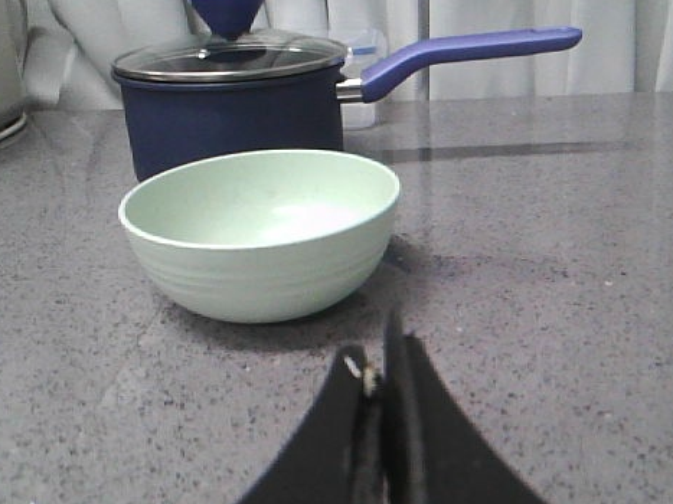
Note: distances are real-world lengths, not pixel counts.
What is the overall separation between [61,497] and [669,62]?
2.166ft

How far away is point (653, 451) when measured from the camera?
233 mm

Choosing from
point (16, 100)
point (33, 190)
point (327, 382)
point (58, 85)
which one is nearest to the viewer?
point (327, 382)

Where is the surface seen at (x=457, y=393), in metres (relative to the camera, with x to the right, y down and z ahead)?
(0.046, 0.054, 0.271)

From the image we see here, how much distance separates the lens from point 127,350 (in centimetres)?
32.7

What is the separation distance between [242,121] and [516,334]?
235 millimetres

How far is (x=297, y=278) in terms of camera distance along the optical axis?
0.29 m

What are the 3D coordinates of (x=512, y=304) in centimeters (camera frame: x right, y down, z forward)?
(8.2, 2.5, 32.8)

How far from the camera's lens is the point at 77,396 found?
29.7 centimetres

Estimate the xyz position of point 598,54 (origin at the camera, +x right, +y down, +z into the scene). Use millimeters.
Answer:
(263, -198, 686)

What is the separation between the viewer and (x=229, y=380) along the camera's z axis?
296mm

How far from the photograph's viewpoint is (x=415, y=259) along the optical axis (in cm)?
38.4

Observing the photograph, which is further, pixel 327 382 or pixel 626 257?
pixel 626 257

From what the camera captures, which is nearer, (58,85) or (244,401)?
(244,401)

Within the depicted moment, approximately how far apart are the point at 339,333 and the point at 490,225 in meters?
0.14

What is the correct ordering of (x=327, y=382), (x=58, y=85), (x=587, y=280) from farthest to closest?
(x=58, y=85)
(x=587, y=280)
(x=327, y=382)

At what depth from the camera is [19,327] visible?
0.36m

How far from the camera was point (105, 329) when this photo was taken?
1.141ft

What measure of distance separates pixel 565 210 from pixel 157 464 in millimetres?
282

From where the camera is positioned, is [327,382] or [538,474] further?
[538,474]

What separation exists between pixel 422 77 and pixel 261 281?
20.10 inches

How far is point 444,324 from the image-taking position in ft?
1.04

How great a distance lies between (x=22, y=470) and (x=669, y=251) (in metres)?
0.31
